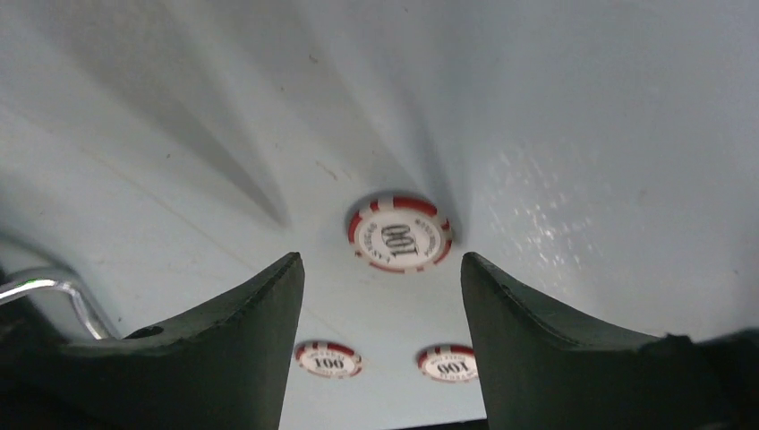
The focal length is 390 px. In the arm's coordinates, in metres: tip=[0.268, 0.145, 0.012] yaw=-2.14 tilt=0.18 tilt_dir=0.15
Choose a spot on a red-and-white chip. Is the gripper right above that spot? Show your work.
Red-and-white chip: pixel (399, 230)
Where the gripper would land: (383, 247)
Error right in the picture ≈ 0.007 m
Error up in the picture ≈ 0.009 m
Picture right, in the arm's axes = (cos(yaw), sin(yaw)) = (cos(-2.14), sin(-2.14)) = (-0.539, -0.842)
Picture up, in the arm's axes = (-sin(yaw), cos(yaw)) = (0.842, -0.539)
Move = error right × picture right + error up × picture up = 0.007 × (-0.539, -0.842) + 0.009 × (0.842, -0.539) = (0.004, -0.011) m
Goal = tip + move = (0.268, 0.145) + (0.004, -0.011) = (0.272, 0.134) m
Distance to move = √(0.004² + (-0.011)²) = 0.012 m
Lined up (within 0.02 m)? 0.012 < 0.02, so yes
